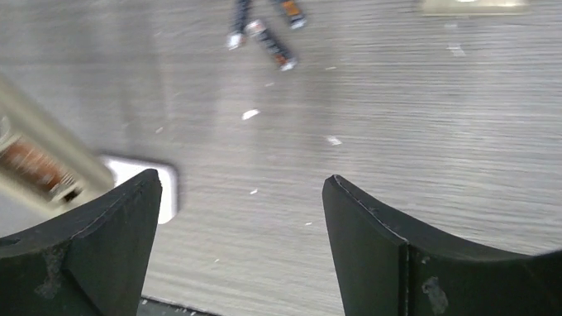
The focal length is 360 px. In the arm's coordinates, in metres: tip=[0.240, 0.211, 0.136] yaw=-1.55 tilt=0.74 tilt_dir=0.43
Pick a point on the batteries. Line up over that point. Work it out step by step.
Batteries: pixel (286, 5)
Spot straight below the gripper: (303, 131)
Error right in the picture ≈ -0.012 m
Error up in the picture ≈ 0.087 m
Picture right, in the arm's axes = (cos(yaw), sin(yaw)) = (cos(-1.55), sin(-1.55)) = (0.021, -1.000)
Picture up, in the arm's axes = (-sin(yaw), cos(yaw)) = (1.000, 0.021)
Move = error right × picture right + error up × picture up = -0.012 × (0.021, -1.000) + 0.087 × (1.000, 0.021) = (0.087, 0.014) m
Target = tip + move = (0.240, 0.211) + (0.087, 0.014) = (0.327, 0.225) m
Length of the move = √(0.087² + 0.014²) = 0.088 m
Already lined up (within 0.02 m)? 0.088 ≥ 0.02, so no
